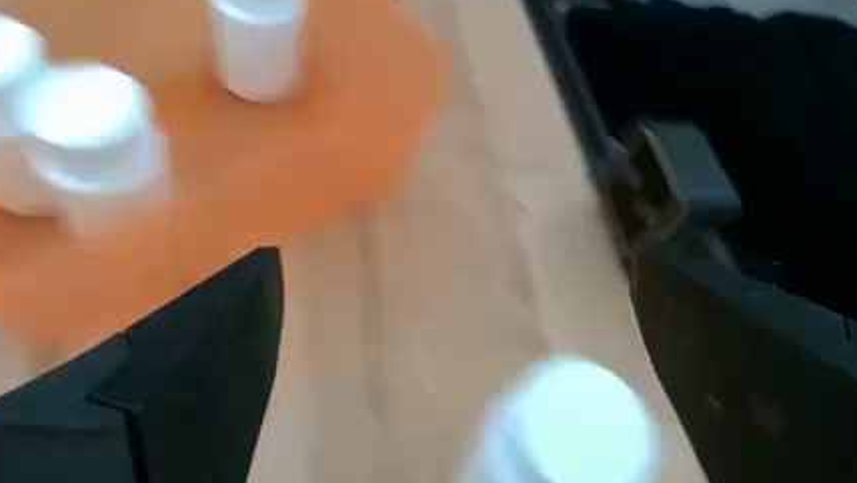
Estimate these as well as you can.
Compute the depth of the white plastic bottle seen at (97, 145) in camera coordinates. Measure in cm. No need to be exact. 20 centimetres
